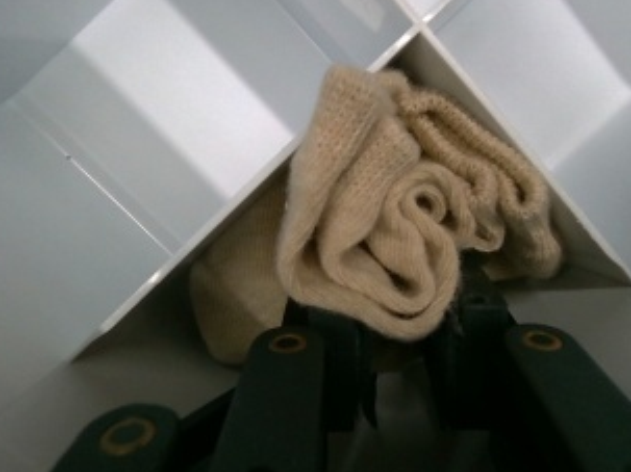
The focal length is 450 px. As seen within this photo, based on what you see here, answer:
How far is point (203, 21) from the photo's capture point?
0.396 feet

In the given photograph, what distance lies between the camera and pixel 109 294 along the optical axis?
3.91 inches

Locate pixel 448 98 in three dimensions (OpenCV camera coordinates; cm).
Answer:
(2.1, -2.2, 7.0)

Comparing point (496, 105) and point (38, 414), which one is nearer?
point (38, 414)

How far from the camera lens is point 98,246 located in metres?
0.110

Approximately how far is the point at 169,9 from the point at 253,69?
0.026 metres

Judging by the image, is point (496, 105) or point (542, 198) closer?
point (542, 198)

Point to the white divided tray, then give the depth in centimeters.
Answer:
(11,248), 8.6 centimeters

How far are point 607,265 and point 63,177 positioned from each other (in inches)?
4.95

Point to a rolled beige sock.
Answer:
(396,227)

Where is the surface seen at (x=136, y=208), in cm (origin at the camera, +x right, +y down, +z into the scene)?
(-4.8, -0.7, 12.6)

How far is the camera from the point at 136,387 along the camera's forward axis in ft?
0.266

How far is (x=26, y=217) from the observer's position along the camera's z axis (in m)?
0.097

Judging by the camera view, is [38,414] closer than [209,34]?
Yes

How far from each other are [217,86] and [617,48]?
11.4cm

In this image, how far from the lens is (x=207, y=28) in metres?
0.121

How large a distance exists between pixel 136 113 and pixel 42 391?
0.260 feet

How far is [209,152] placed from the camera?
12.5cm

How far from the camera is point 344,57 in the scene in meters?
0.119
